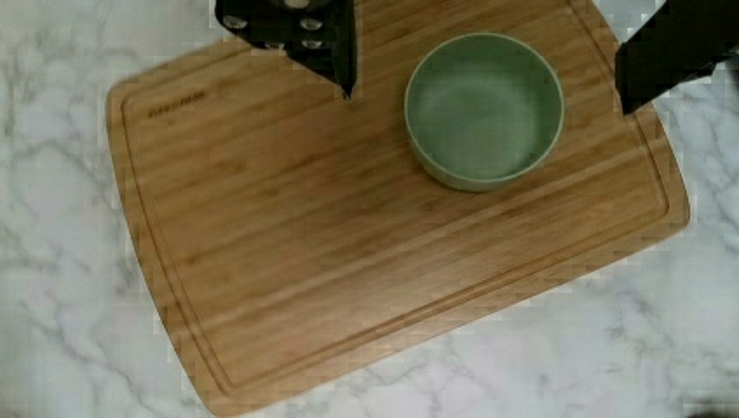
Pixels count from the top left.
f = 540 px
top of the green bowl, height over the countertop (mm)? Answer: About 61mm.
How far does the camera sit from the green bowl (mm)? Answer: About 435mm.
